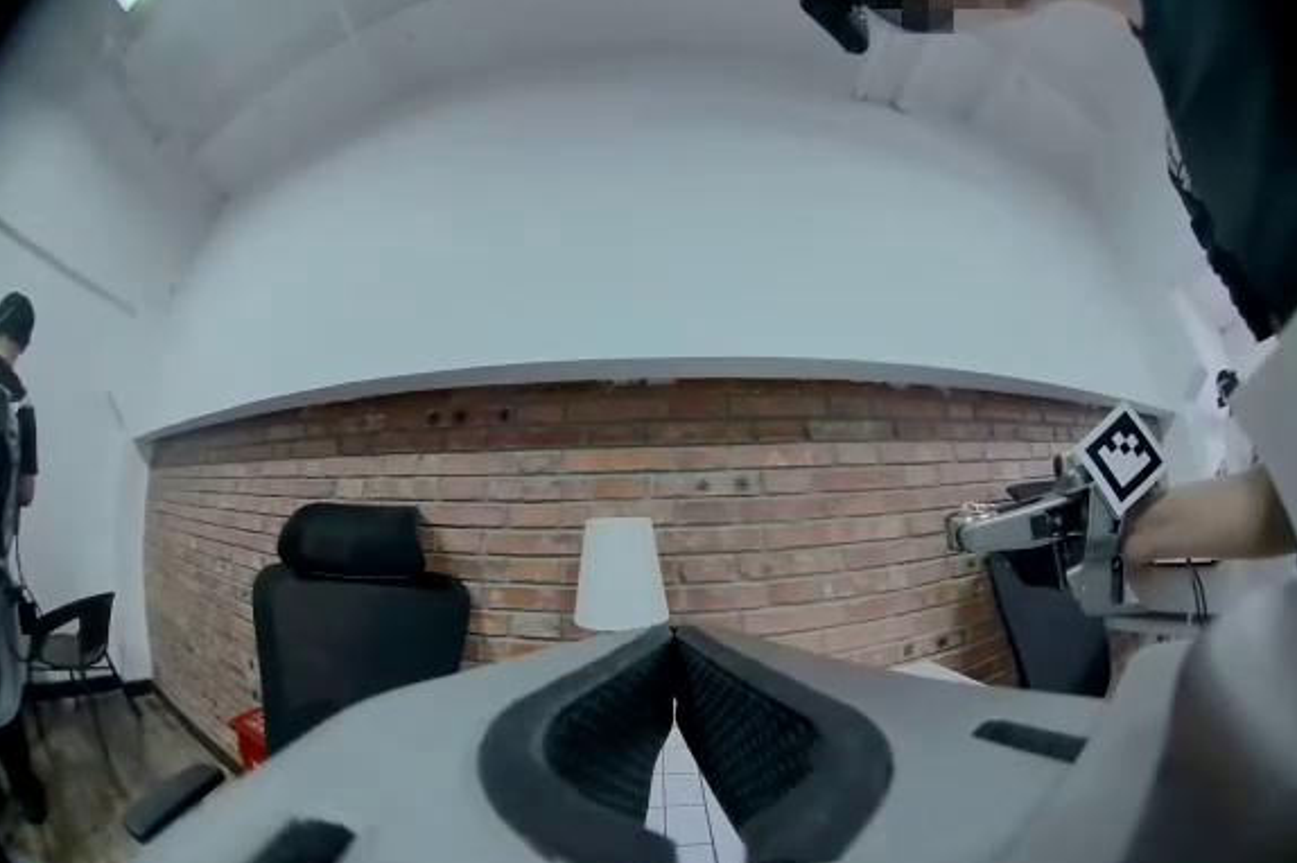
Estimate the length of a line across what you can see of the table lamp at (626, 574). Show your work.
True size ≈ 12.6 cm
Endpoints: (581, 574), (660, 574)
Apparent size = 660 - 581 = 79 px
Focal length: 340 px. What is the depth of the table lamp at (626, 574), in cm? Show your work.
Distance = focal length · true size / apparent size = 340 · 12.6 / 79 = 54.2 cm
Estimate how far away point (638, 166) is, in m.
0.752
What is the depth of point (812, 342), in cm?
64.6
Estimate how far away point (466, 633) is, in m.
0.623
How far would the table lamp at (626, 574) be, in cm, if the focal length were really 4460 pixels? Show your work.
Distance = focal length · true size / apparent size = 4460 · 12.6 / 79 = 711.3 cm
